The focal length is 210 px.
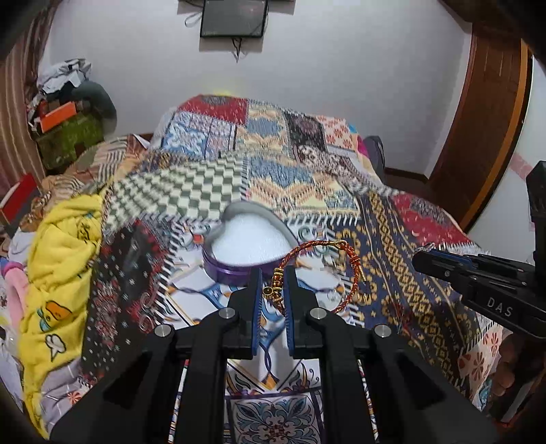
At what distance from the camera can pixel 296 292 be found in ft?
0.312

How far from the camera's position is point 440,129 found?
1.482m

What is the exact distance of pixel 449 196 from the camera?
1.472 meters

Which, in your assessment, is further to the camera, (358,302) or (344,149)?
(344,149)

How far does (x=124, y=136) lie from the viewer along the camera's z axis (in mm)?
759

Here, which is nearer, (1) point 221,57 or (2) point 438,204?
(1) point 221,57

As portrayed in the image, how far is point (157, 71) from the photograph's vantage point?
100.9 centimetres

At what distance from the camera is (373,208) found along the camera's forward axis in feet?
1.051

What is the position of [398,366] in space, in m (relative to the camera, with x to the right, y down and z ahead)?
(0.040, 0.047, 0.046)

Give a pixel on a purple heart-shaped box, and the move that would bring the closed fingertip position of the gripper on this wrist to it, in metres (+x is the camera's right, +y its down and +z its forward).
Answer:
(238, 269), offset (-0.033, 0.012, 0.063)

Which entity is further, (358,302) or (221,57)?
(221,57)

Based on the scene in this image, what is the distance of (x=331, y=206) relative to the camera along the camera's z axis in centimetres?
30.0

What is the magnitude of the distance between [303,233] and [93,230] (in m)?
0.409

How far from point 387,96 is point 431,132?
2.289 feet

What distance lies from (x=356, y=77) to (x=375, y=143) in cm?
55.0

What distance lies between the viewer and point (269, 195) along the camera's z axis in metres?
0.301

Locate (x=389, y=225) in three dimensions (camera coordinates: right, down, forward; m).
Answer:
(0.191, 0.008, 0.308)

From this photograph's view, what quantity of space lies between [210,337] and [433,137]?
2384mm
